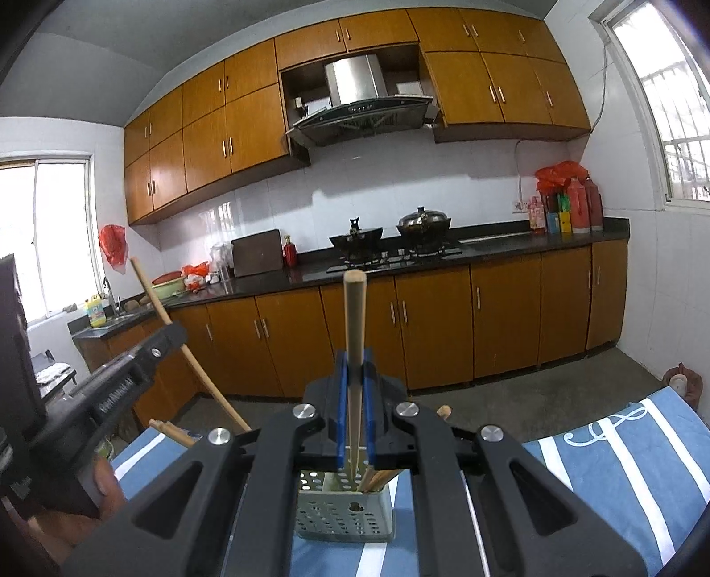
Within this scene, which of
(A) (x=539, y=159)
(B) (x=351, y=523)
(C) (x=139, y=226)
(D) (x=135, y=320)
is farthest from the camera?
(C) (x=139, y=226)

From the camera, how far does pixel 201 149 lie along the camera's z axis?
1.49 meters

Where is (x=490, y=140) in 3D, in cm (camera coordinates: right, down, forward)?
(95.7, -104.8, 156.3)

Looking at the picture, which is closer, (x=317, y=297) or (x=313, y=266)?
(x=317, y=297)

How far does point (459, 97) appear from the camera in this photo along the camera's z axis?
1218 mm

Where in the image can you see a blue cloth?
(623, 454)

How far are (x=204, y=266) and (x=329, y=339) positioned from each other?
133.0 cm

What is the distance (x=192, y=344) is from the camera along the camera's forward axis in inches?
63.44

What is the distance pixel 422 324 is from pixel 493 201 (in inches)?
41.23

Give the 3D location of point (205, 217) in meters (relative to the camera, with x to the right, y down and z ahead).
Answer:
(-1.256, -0.598, 2.008)

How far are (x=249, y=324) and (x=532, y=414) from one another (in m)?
1.61

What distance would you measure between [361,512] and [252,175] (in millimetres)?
1902

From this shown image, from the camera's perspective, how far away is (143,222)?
1.83 metres

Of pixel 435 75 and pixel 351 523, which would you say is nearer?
pixel 351 523

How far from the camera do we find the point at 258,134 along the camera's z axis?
1.42m

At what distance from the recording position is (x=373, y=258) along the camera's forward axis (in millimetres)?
1522

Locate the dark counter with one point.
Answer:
(512, 238)

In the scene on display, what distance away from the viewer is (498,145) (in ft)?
5.12

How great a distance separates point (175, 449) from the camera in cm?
42.2

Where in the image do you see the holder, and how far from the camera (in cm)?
[344,512], 21.3 cm
